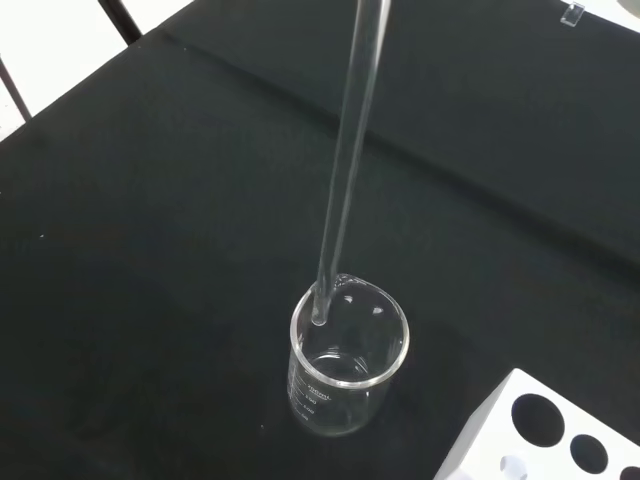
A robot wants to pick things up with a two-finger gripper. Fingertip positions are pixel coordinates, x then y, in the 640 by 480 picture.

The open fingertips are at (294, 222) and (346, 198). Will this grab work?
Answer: No

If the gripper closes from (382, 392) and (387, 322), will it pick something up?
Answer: No

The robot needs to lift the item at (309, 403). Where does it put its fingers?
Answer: [[371, 212], [390, 129]]

